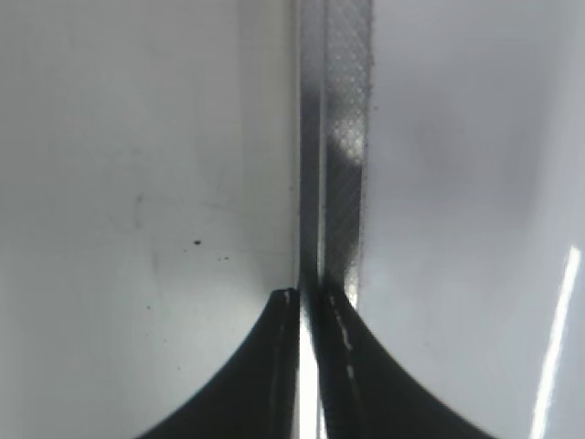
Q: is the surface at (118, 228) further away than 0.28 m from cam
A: No
